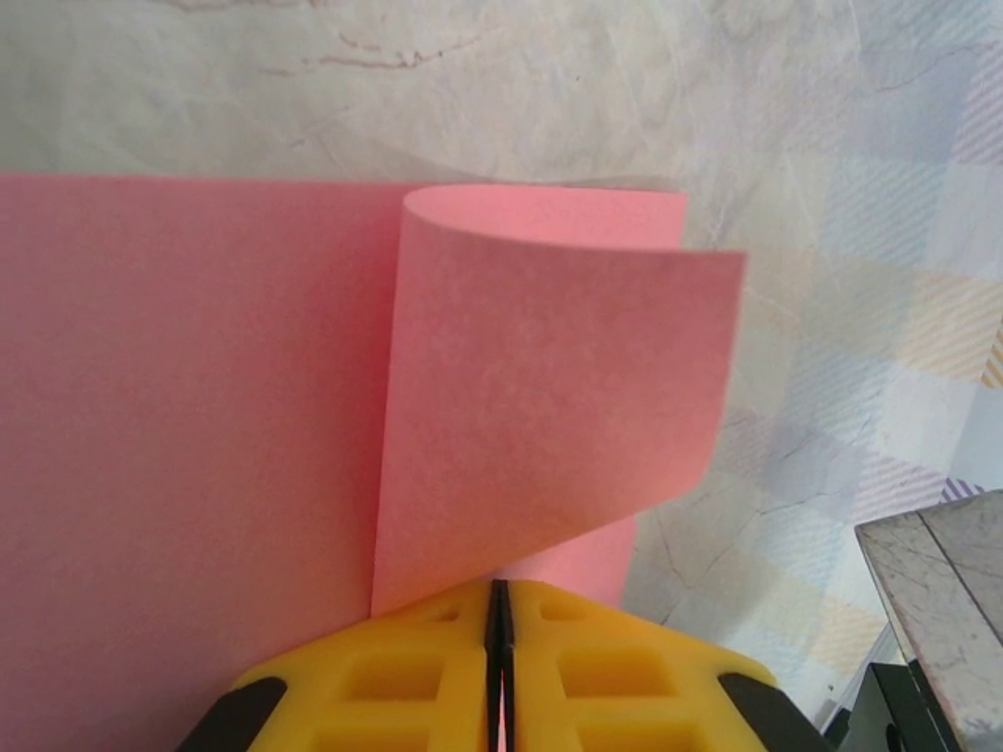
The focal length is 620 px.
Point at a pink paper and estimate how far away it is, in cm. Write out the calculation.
Location: (561, 348)
Opposite edges: (548, 546), (576, 190)
Apparent size = √((576 - 548)² + (546 - 190)²) = 357 px
Actual size ≈ 5.4 cm
Distance = focal length × actual size / apparent size = 620 × 5.4 / 357 = 9.4 cm
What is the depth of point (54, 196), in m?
0.043
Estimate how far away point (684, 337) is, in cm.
11.0
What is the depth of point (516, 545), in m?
0.091
